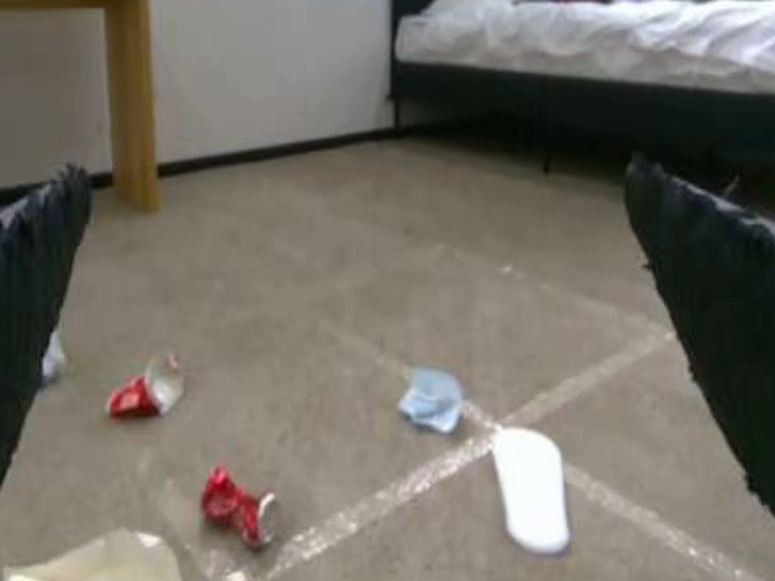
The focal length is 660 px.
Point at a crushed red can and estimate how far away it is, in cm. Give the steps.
Pixel: (227, 504)
Edge pixels: (205, 489), (273, 527)
Apparent span = sqrt((273 - 205)^2 + (527 - 489)^2) = 78 px
True span ≈ 11.0 cm
Depth = focal length * true span / apparent span = 660 * 11.0 / 78 = 93.1 cm
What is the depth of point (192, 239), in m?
2.147
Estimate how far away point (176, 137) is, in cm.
292.8
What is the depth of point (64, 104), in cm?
266.4
